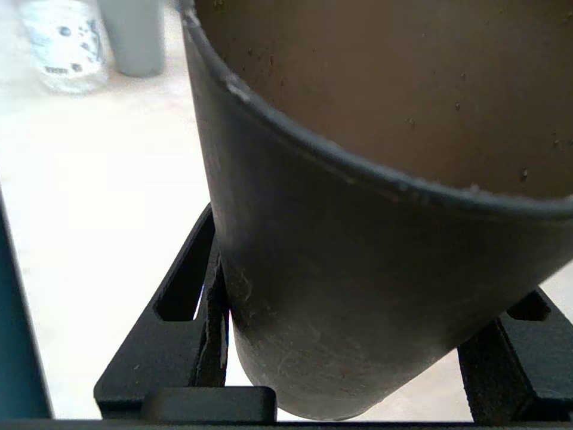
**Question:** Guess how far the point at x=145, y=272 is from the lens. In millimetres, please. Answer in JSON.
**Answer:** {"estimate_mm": 299}

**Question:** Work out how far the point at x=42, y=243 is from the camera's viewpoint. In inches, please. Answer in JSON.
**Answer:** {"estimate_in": 12.2}

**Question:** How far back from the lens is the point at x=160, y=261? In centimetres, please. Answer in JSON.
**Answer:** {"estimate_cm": 30.7}

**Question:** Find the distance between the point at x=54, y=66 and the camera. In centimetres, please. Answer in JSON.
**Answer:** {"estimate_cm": 44.9}

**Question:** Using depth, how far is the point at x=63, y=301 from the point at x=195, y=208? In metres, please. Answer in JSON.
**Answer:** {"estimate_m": 0.125}

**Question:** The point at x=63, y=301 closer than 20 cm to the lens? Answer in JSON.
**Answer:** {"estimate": false}

